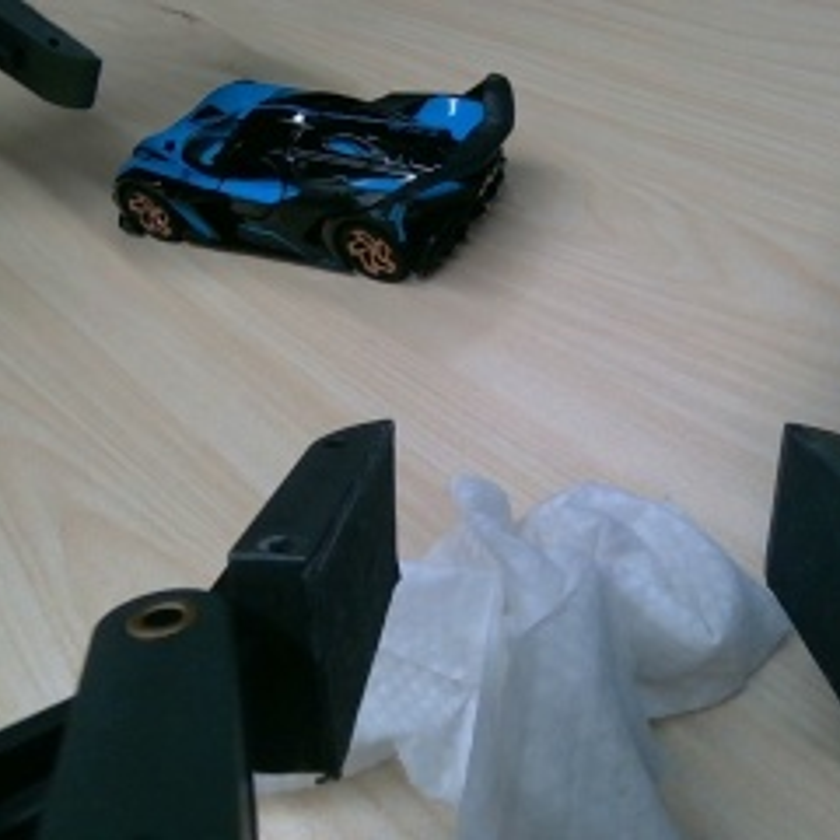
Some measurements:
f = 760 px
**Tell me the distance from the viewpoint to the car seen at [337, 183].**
roughly 22.7 cm

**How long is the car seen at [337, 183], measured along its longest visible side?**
roughly 13.0 cm

